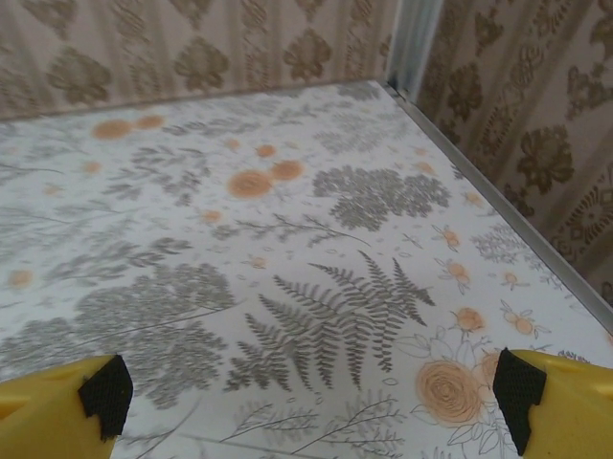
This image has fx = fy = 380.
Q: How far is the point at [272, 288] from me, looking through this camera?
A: 27.9 centimeters
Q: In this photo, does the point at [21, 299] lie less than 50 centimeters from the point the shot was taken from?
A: yes
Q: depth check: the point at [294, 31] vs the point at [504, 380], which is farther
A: the point at [294, 31]
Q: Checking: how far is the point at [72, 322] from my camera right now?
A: 25.2 centimeters
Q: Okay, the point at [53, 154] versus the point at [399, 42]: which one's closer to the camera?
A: the point at [53, 154]
